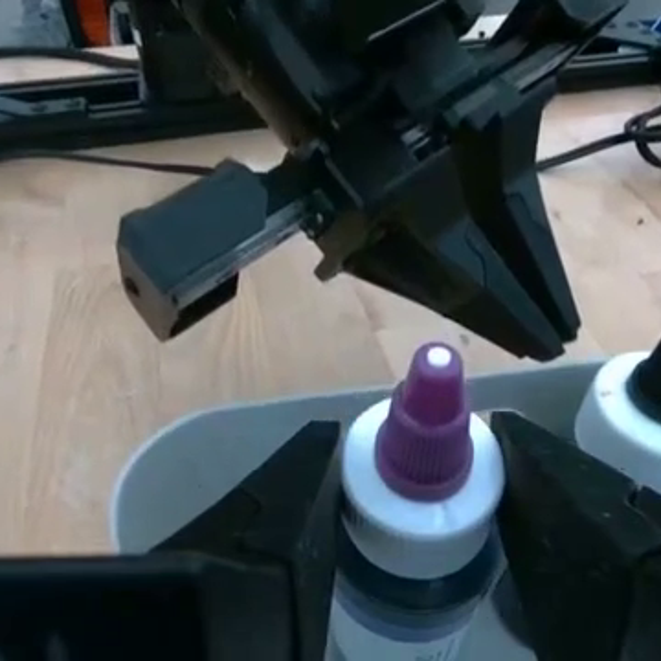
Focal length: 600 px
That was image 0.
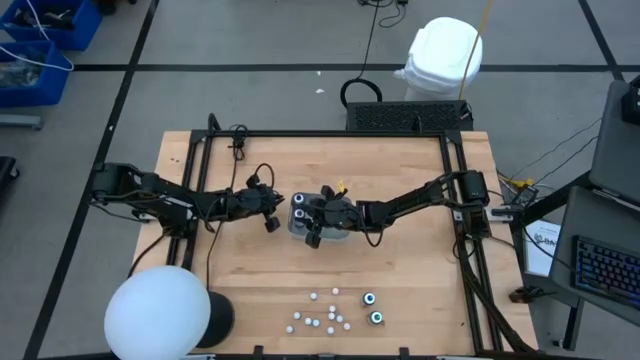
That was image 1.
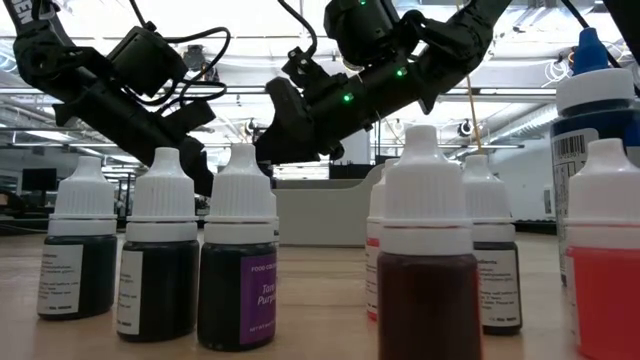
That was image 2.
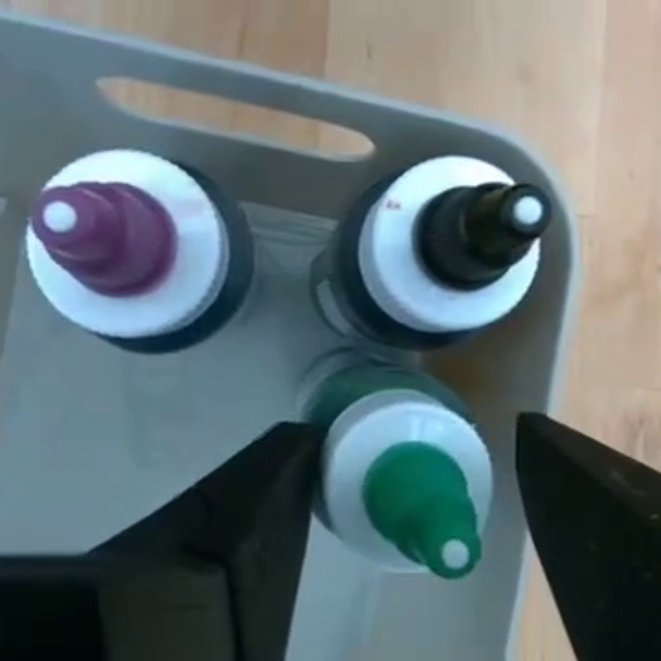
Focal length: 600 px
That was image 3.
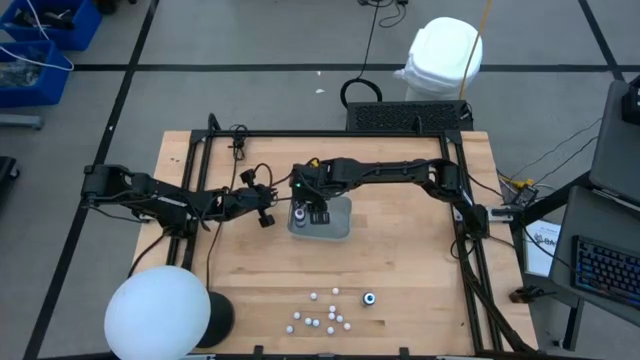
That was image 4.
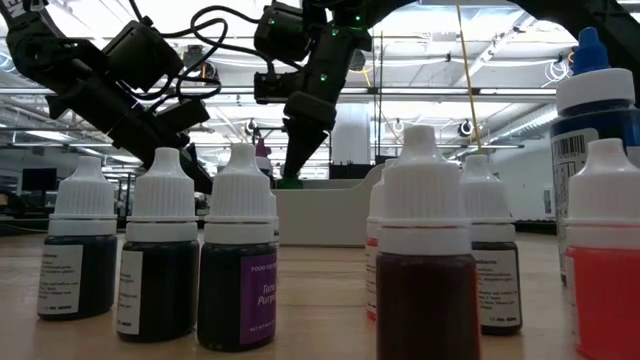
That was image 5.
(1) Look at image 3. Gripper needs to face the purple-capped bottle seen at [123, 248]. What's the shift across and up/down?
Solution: left by 0.040 m, up by 0.040 m
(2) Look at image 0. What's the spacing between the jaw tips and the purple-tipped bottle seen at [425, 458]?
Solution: 0.021 m
